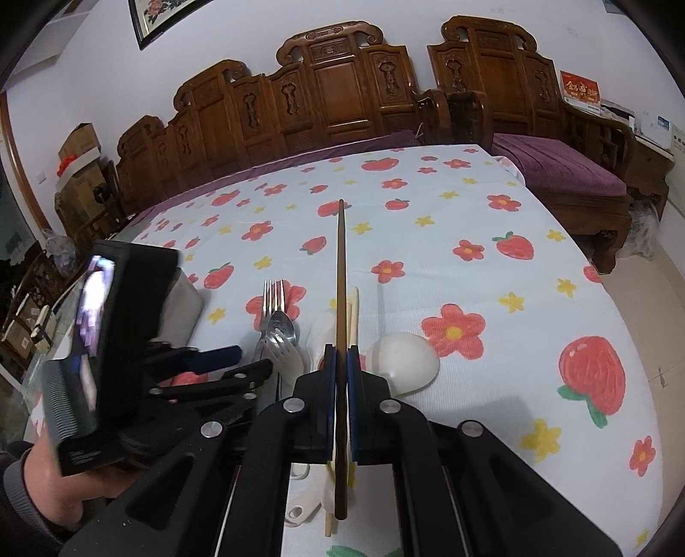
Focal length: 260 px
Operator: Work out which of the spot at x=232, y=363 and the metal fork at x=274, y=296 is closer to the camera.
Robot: spot at x=232, y=363
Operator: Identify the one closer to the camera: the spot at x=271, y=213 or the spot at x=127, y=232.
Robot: spot at x=271, y=213
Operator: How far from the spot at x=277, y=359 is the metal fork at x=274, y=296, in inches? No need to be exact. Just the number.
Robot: 3
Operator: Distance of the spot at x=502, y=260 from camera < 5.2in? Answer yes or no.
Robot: no
